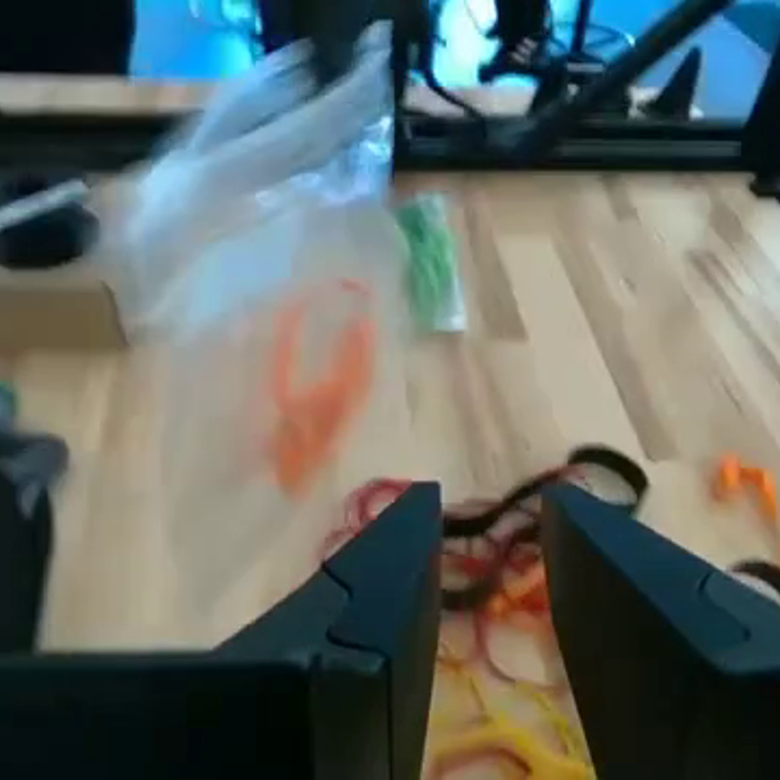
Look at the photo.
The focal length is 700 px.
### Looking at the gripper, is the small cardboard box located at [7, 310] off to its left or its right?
left

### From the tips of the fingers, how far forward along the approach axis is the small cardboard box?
~303 millimetres

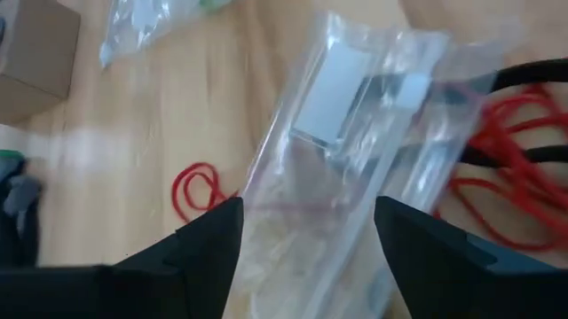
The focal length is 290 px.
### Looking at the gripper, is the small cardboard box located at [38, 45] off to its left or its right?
left

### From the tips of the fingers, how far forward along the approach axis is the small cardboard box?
~195 millimetres

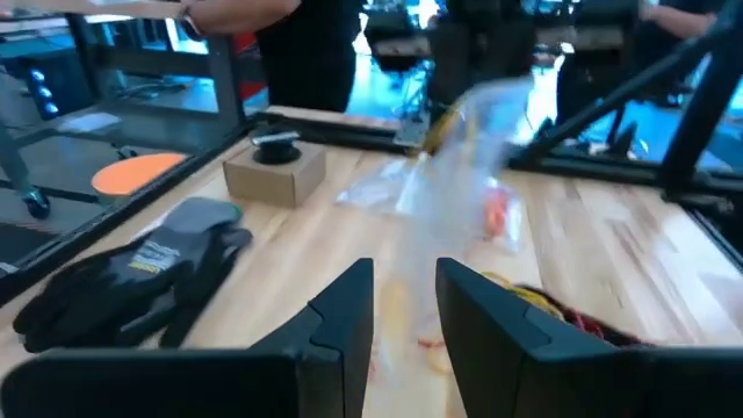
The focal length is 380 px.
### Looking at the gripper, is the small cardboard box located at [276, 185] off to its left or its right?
left

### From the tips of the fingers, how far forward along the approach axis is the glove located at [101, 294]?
~184 millimetres

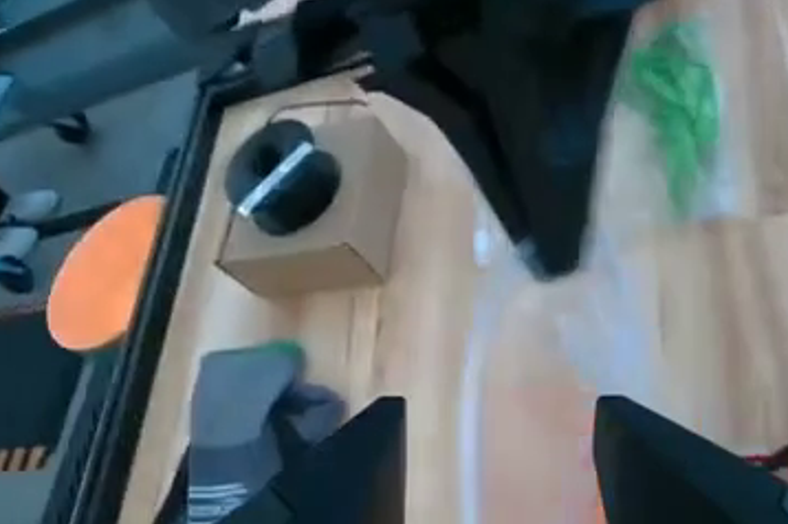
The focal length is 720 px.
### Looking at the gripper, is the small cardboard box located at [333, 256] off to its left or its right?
left

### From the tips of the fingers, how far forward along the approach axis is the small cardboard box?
~336 millimetres

